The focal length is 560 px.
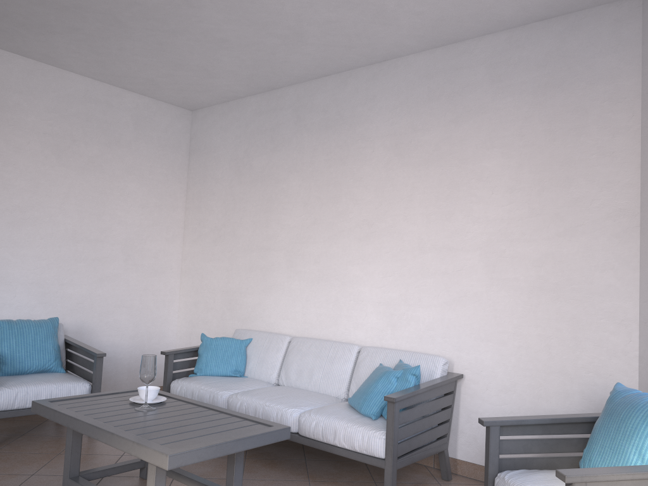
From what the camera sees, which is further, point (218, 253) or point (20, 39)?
point (218, 253)

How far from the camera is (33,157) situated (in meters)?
4.62

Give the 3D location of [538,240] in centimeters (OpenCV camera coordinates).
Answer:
(131, -2, 342)

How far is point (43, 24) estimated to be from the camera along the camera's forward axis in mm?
3944

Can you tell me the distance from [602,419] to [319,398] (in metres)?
1.89

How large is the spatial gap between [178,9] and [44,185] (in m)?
2.03

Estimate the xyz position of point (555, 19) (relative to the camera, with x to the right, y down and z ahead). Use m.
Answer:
(1.43, -1.38, 3.47)

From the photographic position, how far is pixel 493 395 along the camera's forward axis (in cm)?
351

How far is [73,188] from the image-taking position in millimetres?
4871

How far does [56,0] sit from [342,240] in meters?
2.54

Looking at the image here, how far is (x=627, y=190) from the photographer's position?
10.3 ft

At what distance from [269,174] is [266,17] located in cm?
159

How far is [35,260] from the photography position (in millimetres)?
4623

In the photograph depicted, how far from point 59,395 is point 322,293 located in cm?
203

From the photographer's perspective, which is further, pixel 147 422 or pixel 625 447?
pixel 147 422

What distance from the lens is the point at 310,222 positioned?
15.2 ft

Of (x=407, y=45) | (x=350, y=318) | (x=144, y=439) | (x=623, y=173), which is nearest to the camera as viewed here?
(x=144, y=439)

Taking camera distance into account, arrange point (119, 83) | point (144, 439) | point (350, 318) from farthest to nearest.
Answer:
point (119, 83), point (350, 318), point (144, 439)

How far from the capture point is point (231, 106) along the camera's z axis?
5417 mm

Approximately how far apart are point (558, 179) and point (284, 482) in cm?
244

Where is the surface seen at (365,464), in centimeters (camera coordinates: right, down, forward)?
(28, 147, 373)

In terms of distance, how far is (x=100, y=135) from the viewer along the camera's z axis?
5063mm
